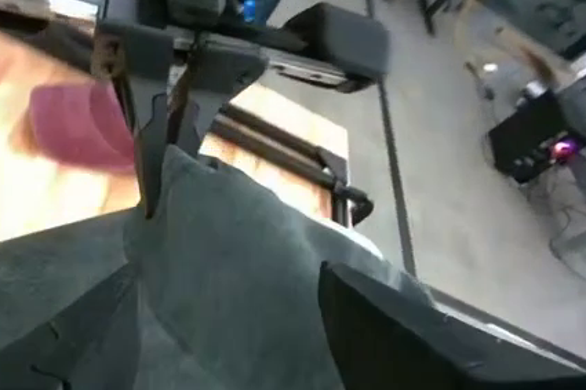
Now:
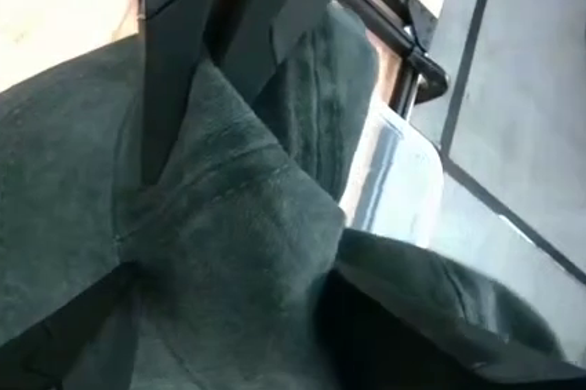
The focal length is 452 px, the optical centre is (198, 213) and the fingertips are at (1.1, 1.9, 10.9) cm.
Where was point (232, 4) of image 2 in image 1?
[177, 119]
